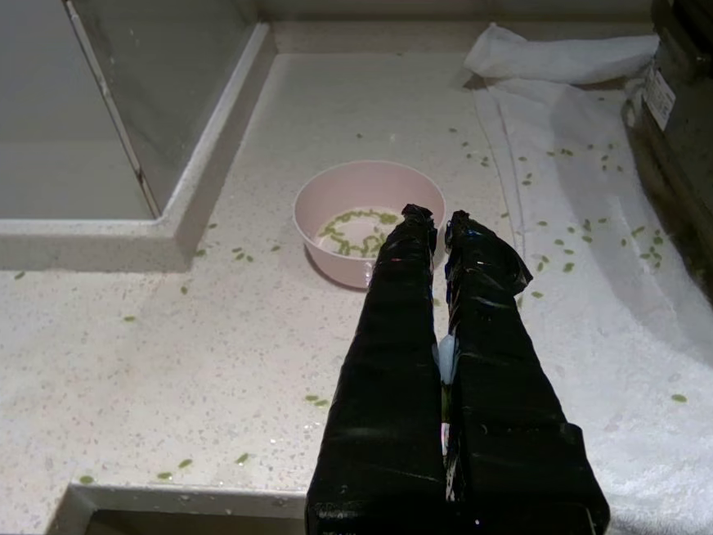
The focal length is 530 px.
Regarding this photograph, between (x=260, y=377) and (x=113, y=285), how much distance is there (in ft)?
0.493

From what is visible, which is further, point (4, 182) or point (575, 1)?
point (575, 1)

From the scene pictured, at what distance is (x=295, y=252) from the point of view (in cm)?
44.8

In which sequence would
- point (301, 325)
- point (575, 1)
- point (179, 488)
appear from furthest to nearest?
point (575, 1) > point (301, 325) > point (179, 488)

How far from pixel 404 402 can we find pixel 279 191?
437 mm

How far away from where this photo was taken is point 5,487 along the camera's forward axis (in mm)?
322

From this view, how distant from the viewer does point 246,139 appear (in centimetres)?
56.1

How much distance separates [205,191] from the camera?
1.533ft

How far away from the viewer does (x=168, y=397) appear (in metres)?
0.358

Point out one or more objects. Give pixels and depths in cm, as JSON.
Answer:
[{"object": "counter among scattered green grains", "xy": [475, 186], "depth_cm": 50.0}]

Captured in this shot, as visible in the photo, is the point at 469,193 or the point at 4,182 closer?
the point at 4,182

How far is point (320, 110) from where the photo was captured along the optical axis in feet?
1.974

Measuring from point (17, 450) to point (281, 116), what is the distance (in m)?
0.399

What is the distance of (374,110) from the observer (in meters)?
0.598

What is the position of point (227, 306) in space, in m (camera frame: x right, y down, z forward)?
(-0.097, 0.029, 0.409)

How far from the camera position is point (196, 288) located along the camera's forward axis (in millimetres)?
422

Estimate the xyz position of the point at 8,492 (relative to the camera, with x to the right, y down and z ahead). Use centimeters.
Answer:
(-20.5, 13.2, 32.0)

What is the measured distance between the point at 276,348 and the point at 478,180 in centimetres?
25.6
